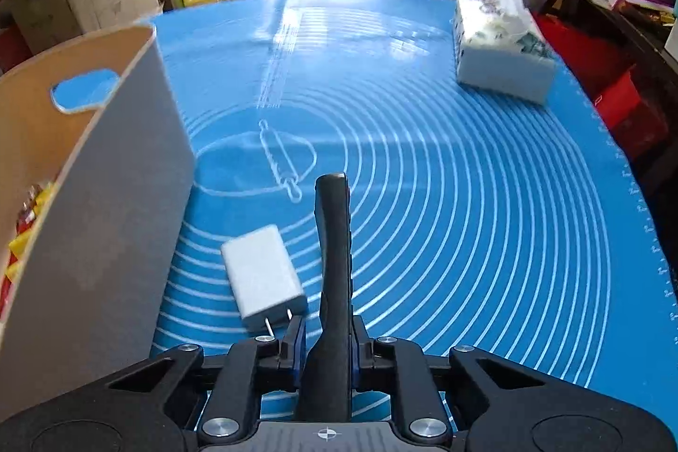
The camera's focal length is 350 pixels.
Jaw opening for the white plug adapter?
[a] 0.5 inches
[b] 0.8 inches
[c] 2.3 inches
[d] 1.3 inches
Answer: [d]
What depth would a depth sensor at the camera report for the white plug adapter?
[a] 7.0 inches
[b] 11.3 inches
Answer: [a]
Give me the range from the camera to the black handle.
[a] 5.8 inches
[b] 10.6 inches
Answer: [a]
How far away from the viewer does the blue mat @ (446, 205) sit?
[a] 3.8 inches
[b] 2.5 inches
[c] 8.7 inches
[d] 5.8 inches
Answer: [c]
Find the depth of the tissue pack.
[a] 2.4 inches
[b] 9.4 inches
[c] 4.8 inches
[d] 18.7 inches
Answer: [b]
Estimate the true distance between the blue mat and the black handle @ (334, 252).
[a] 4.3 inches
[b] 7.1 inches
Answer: [a]
